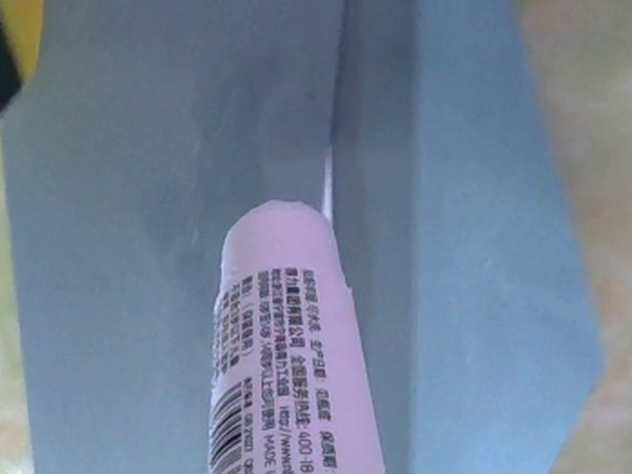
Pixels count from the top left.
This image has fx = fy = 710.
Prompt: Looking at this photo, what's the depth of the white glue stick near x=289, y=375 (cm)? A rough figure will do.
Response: 10 centimeters

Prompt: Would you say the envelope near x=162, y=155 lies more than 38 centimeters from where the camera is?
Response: no

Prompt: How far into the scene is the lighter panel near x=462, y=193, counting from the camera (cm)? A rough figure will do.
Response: 19 centimeters

